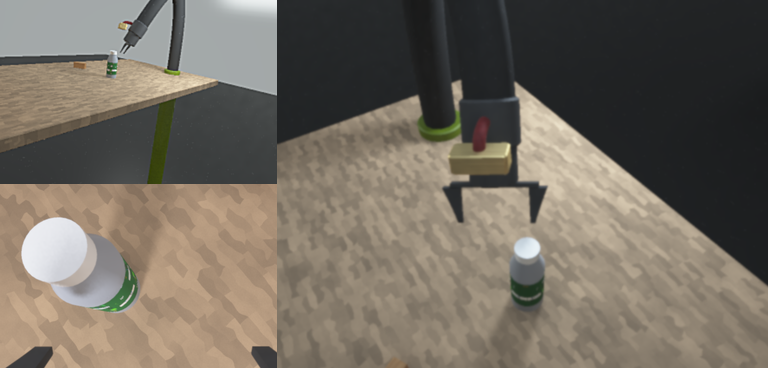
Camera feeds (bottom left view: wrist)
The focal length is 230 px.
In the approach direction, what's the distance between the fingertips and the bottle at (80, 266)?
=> 1.0 cm ahead.
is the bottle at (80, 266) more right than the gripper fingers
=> No
